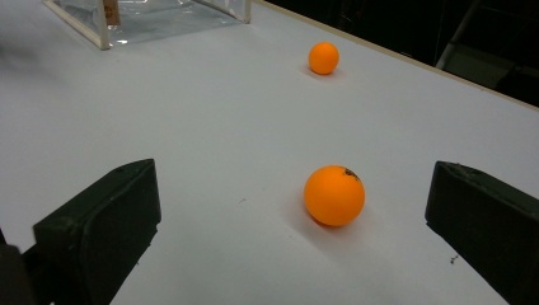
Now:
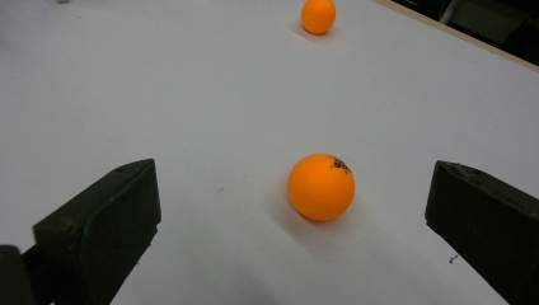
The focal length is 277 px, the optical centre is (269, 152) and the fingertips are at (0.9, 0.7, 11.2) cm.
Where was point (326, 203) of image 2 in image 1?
[339, 208]
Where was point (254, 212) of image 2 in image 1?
[274, 220]
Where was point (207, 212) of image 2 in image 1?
[230, 219]
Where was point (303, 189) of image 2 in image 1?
[318, 197]
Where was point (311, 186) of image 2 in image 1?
[325, 192]
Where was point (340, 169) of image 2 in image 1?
[350, 177]
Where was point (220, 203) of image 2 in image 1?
[242, 212]
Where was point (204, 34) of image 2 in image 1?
[222, 74]
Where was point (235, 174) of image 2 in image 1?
[255, 187]
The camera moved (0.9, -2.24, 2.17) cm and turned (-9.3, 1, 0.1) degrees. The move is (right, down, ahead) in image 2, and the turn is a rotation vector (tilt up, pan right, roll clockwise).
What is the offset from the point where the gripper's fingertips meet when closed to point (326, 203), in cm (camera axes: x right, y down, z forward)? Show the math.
Match in image 1: (339, 208)
Lens distortion: small
With the camera's turn undone = (339, 208) rotated by (9.3, -1, -0.1) degrees = (333, 162)
Parallax in y = 162 − 203 = -41 px
Pixels from centre = 162 − 152 = 10 px
Depth = (focal length × move down − pixels from centre × move ahead) / parallax = (277 × (-2.24) − 10 × 2.17) / (-41) = (-620.48 − 21.7) / (-41) = -642.18 / (-41) = 15.7 cm
Right of the camera = (x − centre x) × depth / focal length = (326 − 269) × 15.7 / 277 = 3.2 cm
Down from the camera = (y − centre y) × depth / focal length = (203 − 152) × 15.7 / 277 = 2.9 cm
Offset = (right, down, depth) − fingertips = (3.2, 2.9, 15.7) − (0.9, 0.7, 11.2) = (2.3, 2.2, 4.5) cm
Is that point where the fingertips would close? no
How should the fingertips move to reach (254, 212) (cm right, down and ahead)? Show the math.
Match in image 1: (274, 220)
Lens distortion: small
With the camera's turn undone = (274, 220) rotated by (9.3, -1, -0.1) degrees = (269, 174)
Parallax in y = 174 − 212 = -38 px
Pixels from centre = 174 − 152 = 22 px
Depth = (focal length × move down − pixels from centre × move ahead) / parallax = (277 × (-2.24) − 22 × 2.17) / (-38) = (-620.48 − 47.74) / (-38) = -668.22 / (-38) = 17.6 cm
Right of the camera = (x − centre x) × depth / focal length = (254 − 269) × 17.6 / 277 = -1.0 cm
Down from the camera = (y − centre y) × depth / focal length = (212 − 152) × 17.6 / 277 = 3.8 cm
Offset = (right, down, depth) − fingertips = (-1.0, 3.8, 17.6) − (0.9, 0.7, 11.2) = (-1.9, 3.1, 6.4) cm
Is that point where the fingertips would close? no
